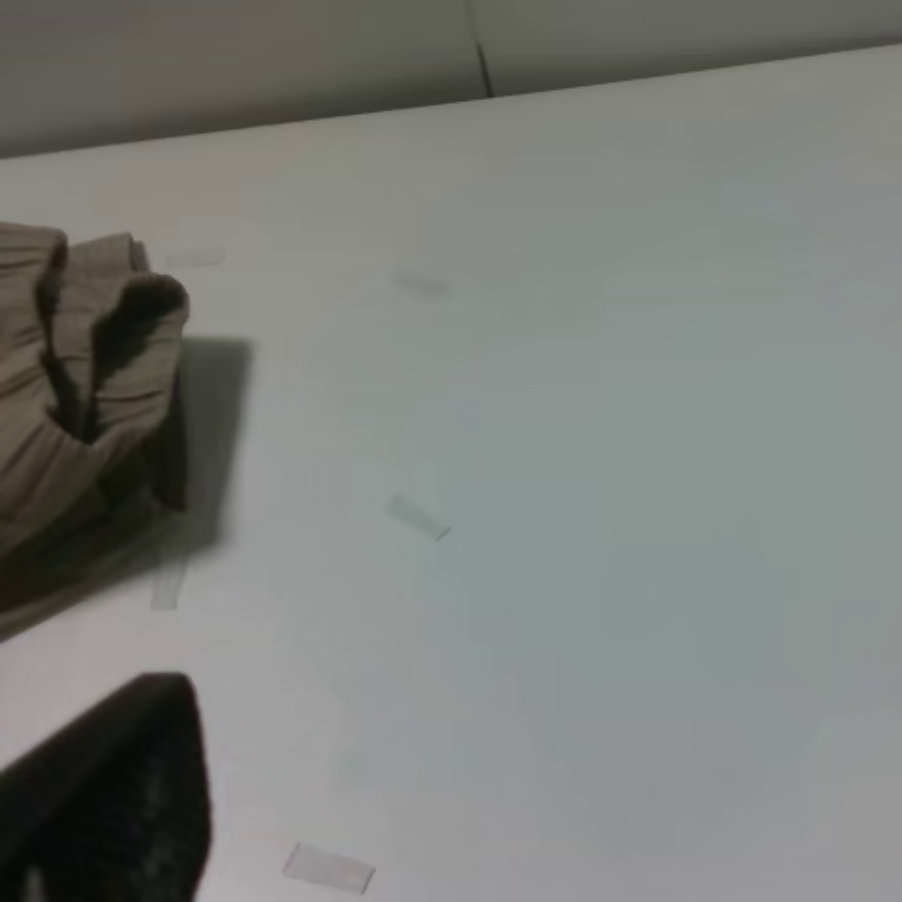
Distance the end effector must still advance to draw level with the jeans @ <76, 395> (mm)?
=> ~338 millimetres
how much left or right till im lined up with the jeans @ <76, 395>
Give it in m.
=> 0.202 metres left
